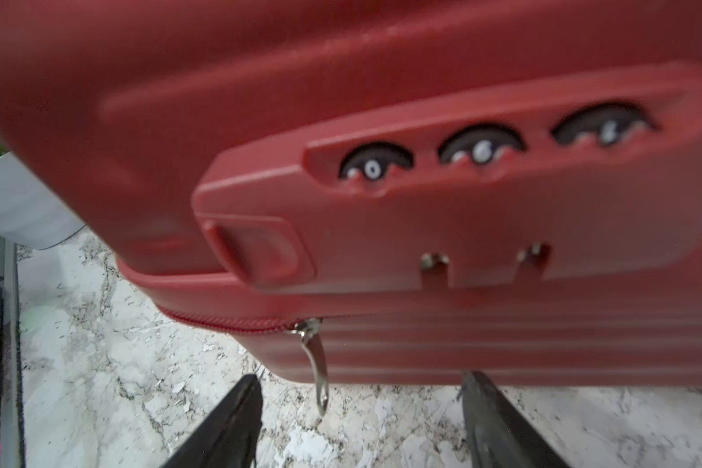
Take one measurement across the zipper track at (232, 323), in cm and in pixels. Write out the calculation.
Actual size ~ 5.2 cm
Edge pixels: (168, 316), (292, 330)
Size in the image = sqrt((292 - 168)**2 + (330 - 316)**2) = 125 px
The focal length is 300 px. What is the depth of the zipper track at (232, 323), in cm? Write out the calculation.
Distance = focal length * actual size / size in the image = 300 * 5.2 / 125 = 12.5 cm
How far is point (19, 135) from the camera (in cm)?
6.8
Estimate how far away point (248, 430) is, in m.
0.07
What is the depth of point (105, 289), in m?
0.31
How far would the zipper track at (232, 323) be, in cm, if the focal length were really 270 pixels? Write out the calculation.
Distance = focal length * actual size / size in the image = 270 * 5.2 / 125 = 11.2 cm
